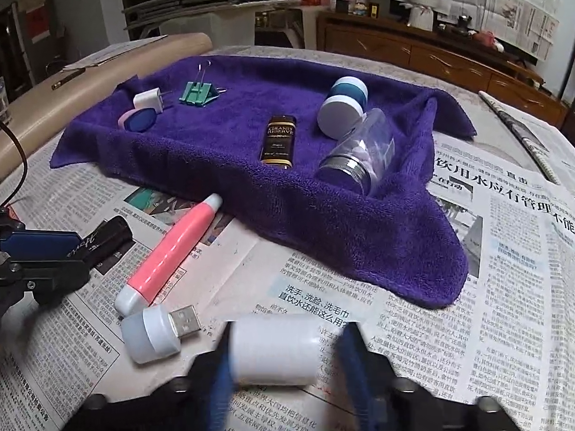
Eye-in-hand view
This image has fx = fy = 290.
How wide is the white cylinder at (x=274, y=348) where the fingers would close on it in millimetres? Number only.
=> 32
farther from camera: the purple towel or the white cylinder at (x=274, y=348)?
=> purple towel
